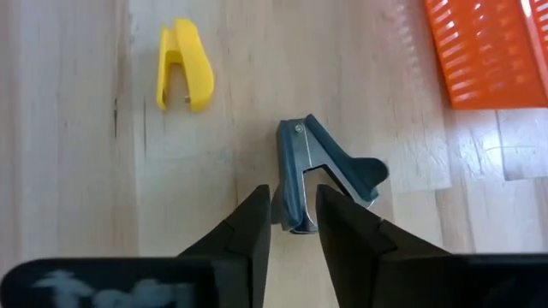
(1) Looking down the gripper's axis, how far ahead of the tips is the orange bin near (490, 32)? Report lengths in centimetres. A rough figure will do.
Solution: Roughly 5 centimetres
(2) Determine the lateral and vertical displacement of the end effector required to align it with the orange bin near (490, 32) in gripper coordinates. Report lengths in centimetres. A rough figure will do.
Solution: Right 10 centimetres, then up 6 centimetres
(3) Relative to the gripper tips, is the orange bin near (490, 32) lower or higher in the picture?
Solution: Higher
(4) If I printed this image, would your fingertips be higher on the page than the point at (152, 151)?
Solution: No
